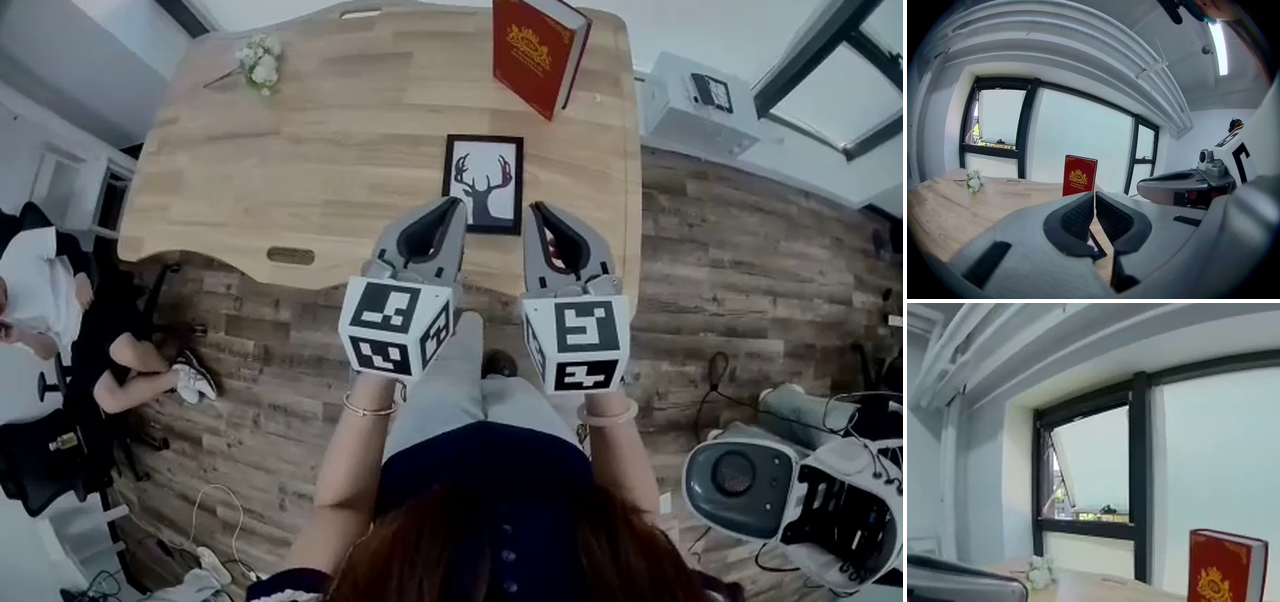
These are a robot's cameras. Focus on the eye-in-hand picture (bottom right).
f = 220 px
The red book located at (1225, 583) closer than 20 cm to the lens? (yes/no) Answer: No.
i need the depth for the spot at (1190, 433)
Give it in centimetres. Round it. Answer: 110 cm.
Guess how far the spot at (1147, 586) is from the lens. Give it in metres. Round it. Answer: 0.69 m.
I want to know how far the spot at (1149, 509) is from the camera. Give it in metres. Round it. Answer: 1.10 m.
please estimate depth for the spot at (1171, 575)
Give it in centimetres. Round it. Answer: 101 cm.
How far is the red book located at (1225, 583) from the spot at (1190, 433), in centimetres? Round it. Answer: 93 cm.
